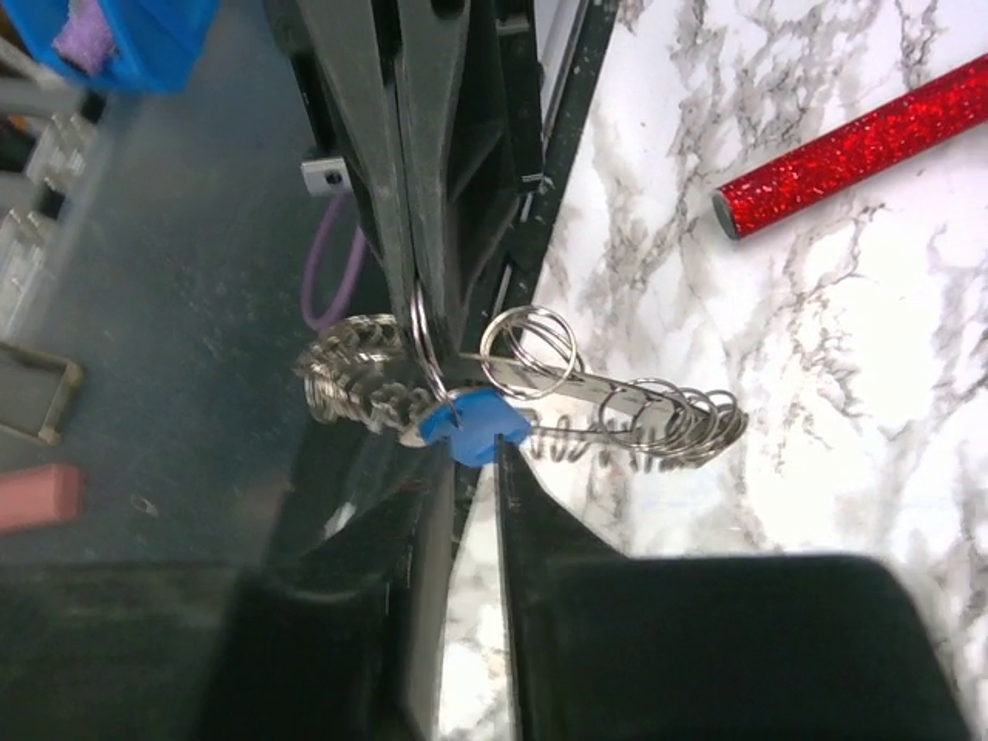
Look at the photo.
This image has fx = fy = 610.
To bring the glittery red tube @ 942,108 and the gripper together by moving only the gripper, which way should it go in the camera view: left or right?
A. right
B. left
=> A
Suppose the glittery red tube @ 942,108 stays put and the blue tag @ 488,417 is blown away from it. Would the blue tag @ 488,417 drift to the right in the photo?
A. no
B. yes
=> A
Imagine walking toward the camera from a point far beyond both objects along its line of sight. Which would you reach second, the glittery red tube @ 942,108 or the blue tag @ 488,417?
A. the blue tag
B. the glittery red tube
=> A
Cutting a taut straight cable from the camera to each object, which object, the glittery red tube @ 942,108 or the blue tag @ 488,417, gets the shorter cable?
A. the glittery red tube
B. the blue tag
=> B
